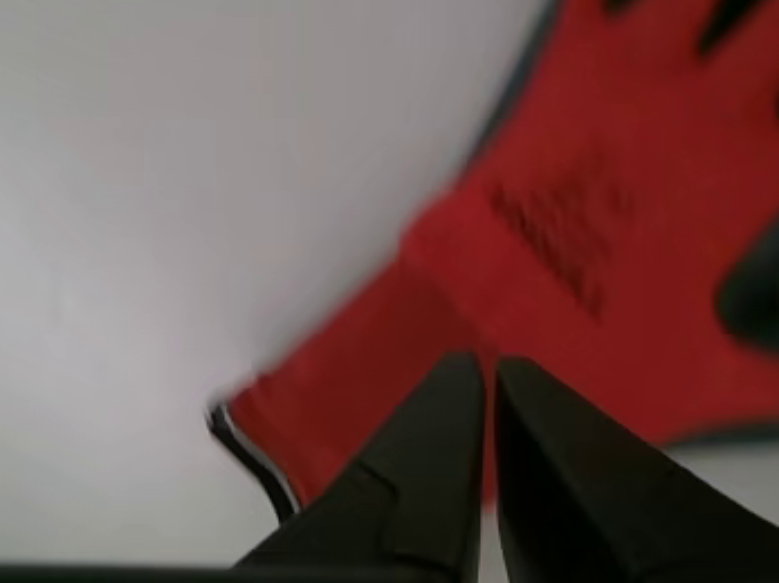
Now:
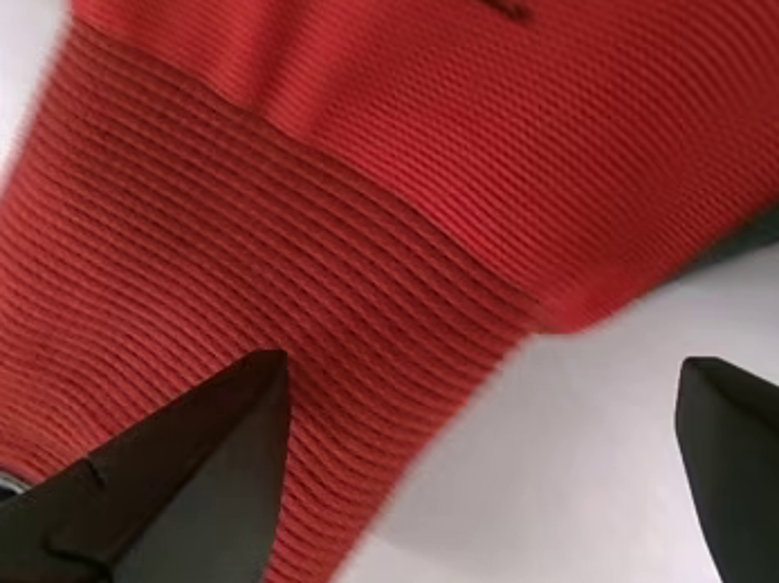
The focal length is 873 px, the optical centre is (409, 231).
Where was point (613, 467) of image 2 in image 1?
hidden
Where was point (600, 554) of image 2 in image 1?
out of view
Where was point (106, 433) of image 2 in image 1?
[339, 450]
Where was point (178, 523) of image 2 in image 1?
on the gripper
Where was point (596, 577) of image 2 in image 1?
out of view
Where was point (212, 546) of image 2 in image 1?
on the gripper
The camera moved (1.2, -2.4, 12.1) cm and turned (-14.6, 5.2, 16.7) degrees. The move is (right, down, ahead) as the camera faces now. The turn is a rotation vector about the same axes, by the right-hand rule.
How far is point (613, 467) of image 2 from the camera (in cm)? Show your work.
Same point in image 1: hidden, so can't triangulate
Depth ~ 14.0 cm
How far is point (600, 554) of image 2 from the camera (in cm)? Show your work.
Same point in image 1: out of view, so can't triangulate
Depth ~ 14.5 cm
